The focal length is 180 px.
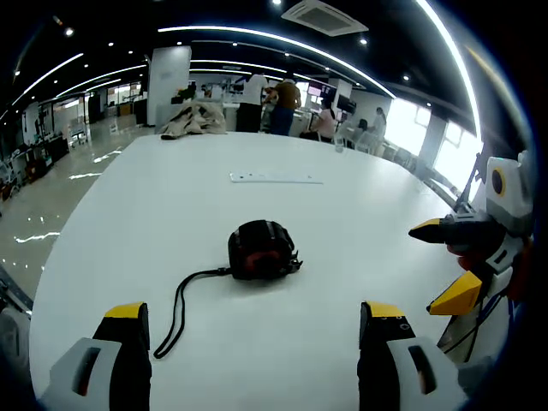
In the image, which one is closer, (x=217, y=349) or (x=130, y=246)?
(x=217, y=349)

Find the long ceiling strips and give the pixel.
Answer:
[258, 32]

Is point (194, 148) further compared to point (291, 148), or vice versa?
point (291, 148)

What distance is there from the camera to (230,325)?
0.198m

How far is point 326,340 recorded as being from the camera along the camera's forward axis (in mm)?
193

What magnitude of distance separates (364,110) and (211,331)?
7058 mm

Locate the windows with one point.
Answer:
(444, 145)

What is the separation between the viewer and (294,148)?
859 millimetres

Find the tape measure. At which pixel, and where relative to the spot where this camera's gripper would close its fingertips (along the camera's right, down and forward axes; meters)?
(261,249), offset (-0.005, -0.020, 0.100)

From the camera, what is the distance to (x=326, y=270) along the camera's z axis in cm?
29.2

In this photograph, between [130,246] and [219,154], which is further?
[219,154]

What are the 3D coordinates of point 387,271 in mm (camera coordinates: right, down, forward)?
(261, 115, 302)

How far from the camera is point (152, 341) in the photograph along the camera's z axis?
0.155 m

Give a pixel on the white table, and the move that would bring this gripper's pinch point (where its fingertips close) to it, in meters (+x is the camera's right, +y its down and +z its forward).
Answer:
(342, 214), offset (0.206, -0.065, 0.326)

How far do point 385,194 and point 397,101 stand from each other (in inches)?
237.39

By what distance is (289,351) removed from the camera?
0.179 m

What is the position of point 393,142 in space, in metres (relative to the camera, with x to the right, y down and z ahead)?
(3.908, -2.223, 4.045)

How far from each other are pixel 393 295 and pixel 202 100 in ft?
10.681

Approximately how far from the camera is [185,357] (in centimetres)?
15.1

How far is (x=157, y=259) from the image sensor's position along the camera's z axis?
252 millimetres

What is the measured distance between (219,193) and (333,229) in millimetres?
275
